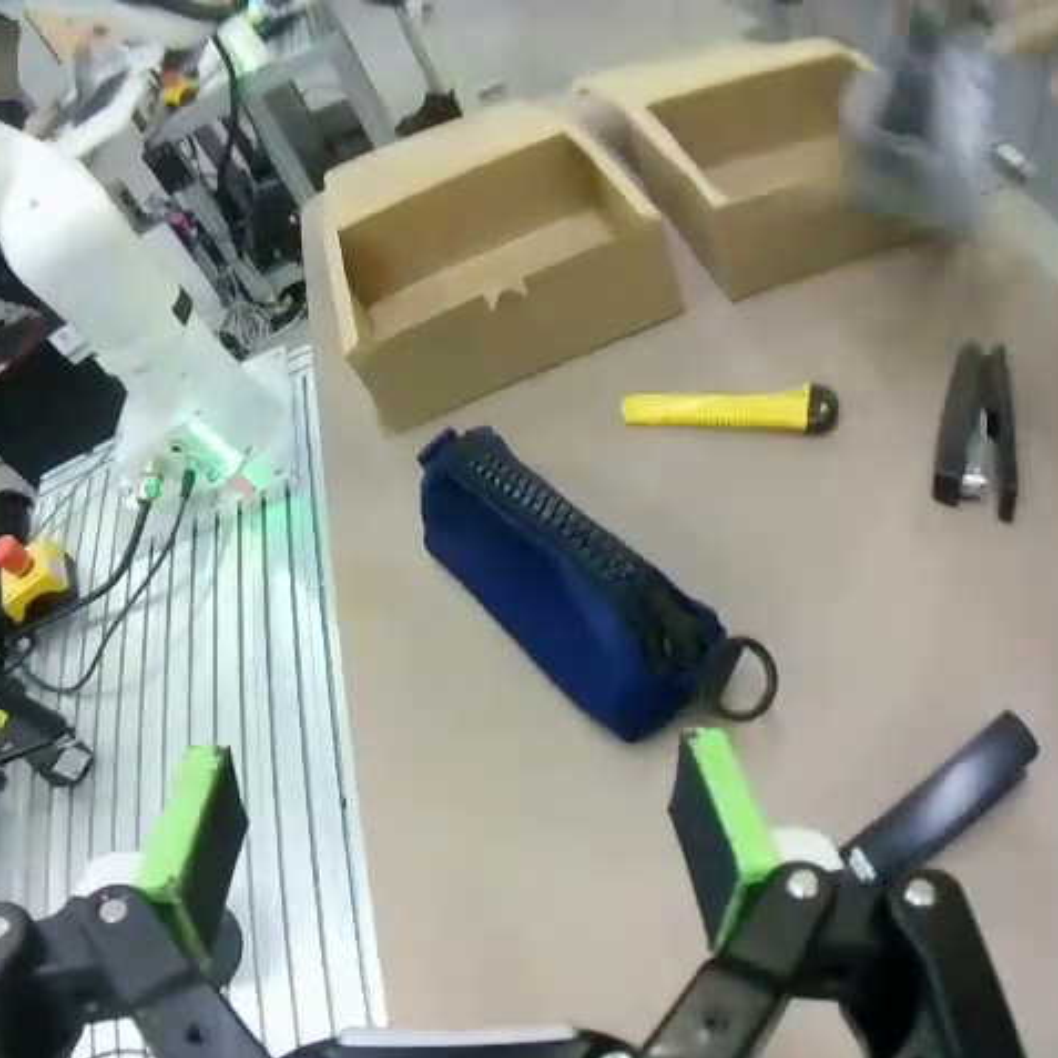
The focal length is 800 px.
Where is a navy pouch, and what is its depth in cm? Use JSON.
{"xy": [606, 626], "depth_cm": 35.9}
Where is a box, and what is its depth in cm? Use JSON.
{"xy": [493, 249], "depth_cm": 68.8}
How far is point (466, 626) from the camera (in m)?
0.485
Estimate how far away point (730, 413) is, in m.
0.479
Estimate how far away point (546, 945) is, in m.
0.360
